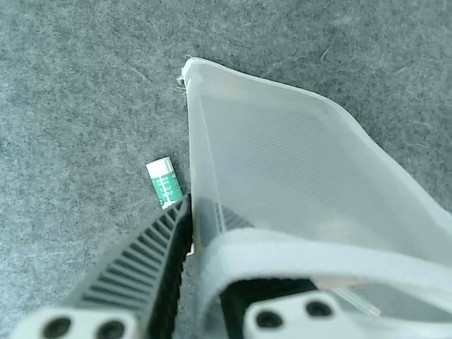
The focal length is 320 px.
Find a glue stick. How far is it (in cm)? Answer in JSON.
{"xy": [164, 183], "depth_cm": 25.8}
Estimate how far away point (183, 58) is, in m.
0.251
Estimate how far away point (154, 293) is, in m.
0.081
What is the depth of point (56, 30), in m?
0.240
